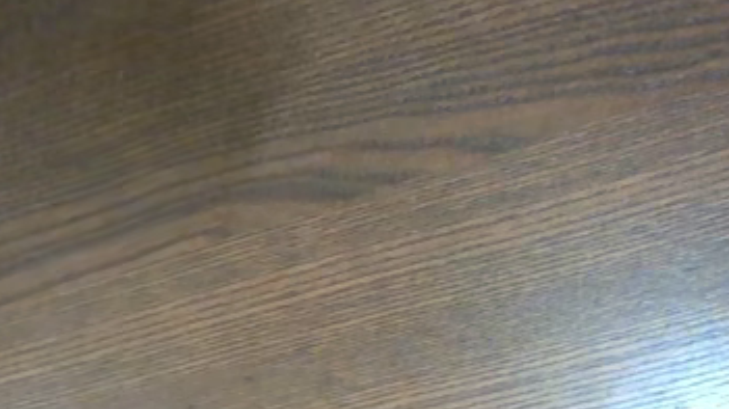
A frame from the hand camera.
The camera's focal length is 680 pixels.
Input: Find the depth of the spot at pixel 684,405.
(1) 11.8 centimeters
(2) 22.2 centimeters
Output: 2
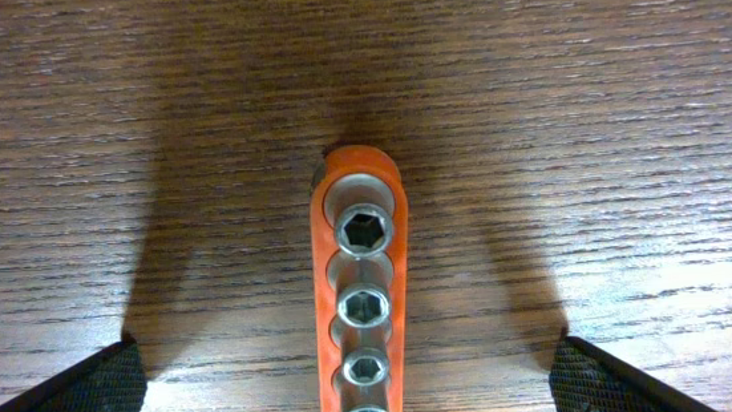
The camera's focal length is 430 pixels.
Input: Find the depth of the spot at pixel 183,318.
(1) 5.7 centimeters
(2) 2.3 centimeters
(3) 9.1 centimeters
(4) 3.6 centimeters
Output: 3
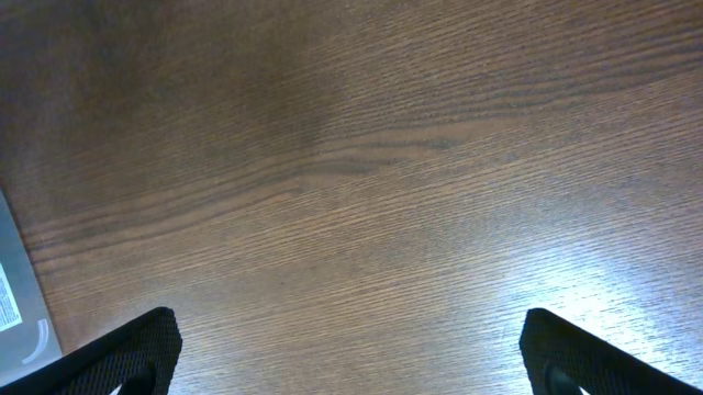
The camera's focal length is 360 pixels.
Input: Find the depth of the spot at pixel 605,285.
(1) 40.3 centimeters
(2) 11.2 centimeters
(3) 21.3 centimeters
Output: 3
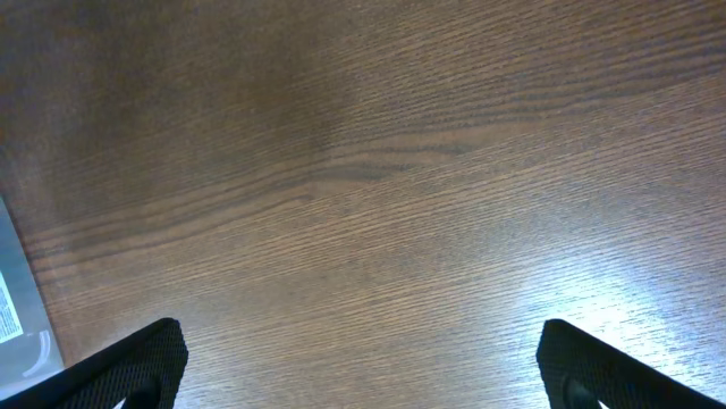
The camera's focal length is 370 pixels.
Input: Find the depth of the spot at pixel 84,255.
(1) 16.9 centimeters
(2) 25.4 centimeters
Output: 2
